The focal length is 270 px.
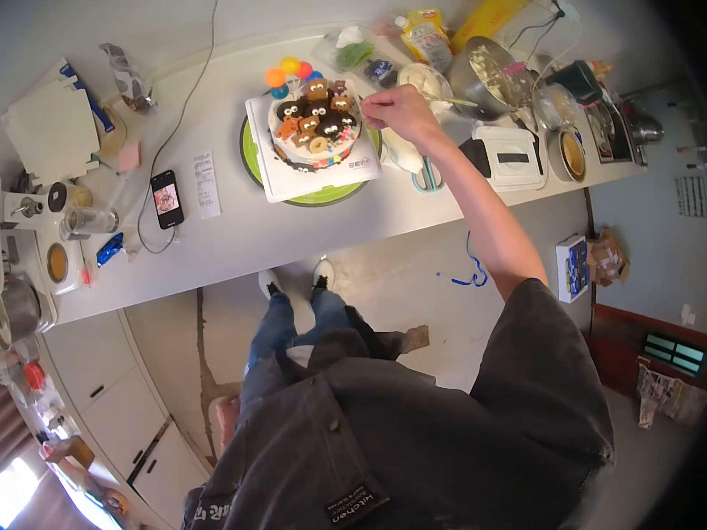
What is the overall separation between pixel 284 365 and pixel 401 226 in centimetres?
45.2

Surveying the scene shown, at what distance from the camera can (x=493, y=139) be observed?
0.561m

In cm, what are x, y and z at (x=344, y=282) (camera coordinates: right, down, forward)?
(-5.1, 9.6, 150.8)

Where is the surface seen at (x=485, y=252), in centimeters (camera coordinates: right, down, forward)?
(18.1, -1.6, 34.0)

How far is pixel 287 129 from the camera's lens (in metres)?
0.393

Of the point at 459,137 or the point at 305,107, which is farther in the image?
the point at 459,137

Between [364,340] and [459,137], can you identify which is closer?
[364,340]

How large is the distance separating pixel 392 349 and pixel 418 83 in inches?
27.10

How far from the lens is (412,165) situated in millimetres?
656

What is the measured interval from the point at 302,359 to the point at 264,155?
40.1 centimetres

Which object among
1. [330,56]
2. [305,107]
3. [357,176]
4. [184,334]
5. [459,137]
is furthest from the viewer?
[184,334]

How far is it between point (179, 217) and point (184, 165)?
13.6cm

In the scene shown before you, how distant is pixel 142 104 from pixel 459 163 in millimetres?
752

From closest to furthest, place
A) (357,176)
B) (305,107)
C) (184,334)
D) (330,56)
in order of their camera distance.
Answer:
(305,107), (357,176), (330,56), (184,334)

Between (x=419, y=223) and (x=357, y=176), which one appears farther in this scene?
(x=419, y=223)

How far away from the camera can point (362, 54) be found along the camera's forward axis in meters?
0.582

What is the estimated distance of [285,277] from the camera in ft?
4.441

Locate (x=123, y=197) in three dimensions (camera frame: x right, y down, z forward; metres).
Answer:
(-0.621, -0.185, 0.526)

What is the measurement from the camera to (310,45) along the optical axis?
579 millimetres

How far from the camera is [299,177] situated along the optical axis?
1.618 ft

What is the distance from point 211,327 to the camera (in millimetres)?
1389

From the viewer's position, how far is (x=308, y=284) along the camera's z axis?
4.541ft

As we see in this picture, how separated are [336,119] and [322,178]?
0.125 meters
